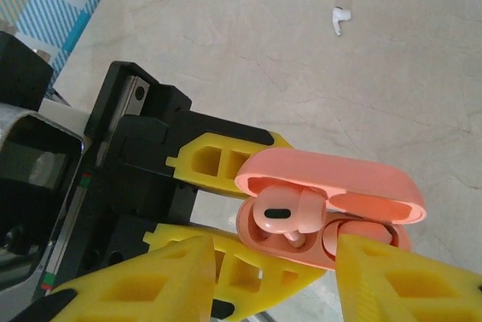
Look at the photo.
<question>After applying np.flipud to the image, which would appear lower, the white earbud at pixel x=339, y=18 or the lid at pixel x=341, y=184?</question>
<answer>the white earbud</answer>
<question>Is the claim 'the lid at pixel x=341, y=184 is not on the right side of the photo' correct?</question>
<answer>no</answer>
<question>Which way, right or left, should the white earbud at pixel x=339, y=18 be pushed, as seen from the camera, to bring it to the middle of the picture?</question>
<answer>left</answer>
<question>Dragging both straight at the camera, does the white earbud at pixel x=339, y=18 reach it after the lid at pixel x=341, y=184?</question>
<answer>yes</answer>
<question>Suppose you stand behind the camera facing the same way. Which shoulder, left or right, is the white earbud at pixel x=339, y=18 closer to?</question>
<answer>right</answer>
